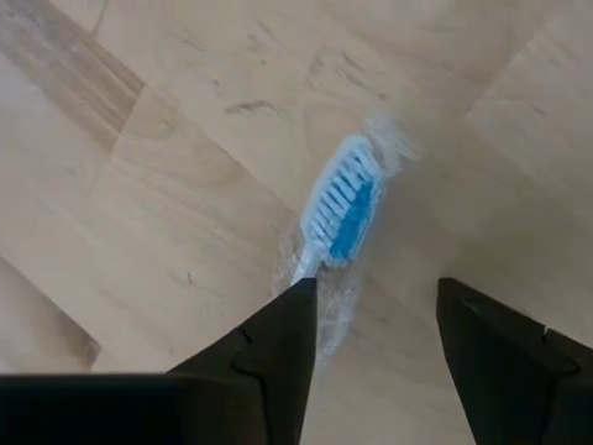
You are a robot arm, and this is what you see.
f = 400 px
In this image, the depth of the toothbrush seen at (341, 216) is roughly 10.1 centimeters.
To center the toothbrush seen at (341, 216) on the tool axis, the gripper moves 1.0 centimeters left and 2.2 centimeters up.
